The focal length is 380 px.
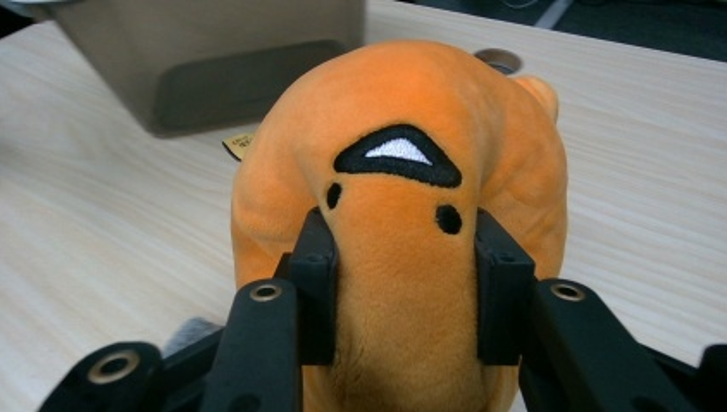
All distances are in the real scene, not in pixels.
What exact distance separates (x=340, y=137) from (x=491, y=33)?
386 millimetres

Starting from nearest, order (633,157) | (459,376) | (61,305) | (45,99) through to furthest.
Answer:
(459,376)
(61,305)
(633,157)
(45,99)

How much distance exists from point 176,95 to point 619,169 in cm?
33.6

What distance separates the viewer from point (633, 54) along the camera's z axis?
36.2 centimetres

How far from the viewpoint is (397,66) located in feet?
0.293

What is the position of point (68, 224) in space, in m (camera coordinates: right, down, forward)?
(-0.212, 0.014, 0.266)

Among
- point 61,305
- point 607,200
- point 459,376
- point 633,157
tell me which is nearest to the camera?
point 459,376

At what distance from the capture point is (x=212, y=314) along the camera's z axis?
0.218 meters

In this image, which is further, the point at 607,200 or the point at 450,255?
the point at 607,200

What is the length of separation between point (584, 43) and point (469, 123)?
0.383 meters

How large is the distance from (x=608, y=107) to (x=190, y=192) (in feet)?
1.133

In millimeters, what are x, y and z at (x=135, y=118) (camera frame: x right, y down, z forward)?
(-189, -73, 308)

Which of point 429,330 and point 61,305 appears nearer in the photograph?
point 429,330

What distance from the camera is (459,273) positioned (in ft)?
0.248

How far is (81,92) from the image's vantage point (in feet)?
1.223

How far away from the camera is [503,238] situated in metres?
0.081

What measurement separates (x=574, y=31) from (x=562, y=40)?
151.7 centimetres

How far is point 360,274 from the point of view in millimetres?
75

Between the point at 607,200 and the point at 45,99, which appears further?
the point at 45,99

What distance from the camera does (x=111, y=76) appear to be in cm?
27.0

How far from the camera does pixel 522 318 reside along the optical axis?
0.073 metres

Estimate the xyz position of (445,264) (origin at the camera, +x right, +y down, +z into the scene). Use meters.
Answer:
(0.016, 0.012, 0.075)

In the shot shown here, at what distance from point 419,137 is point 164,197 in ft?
0.832
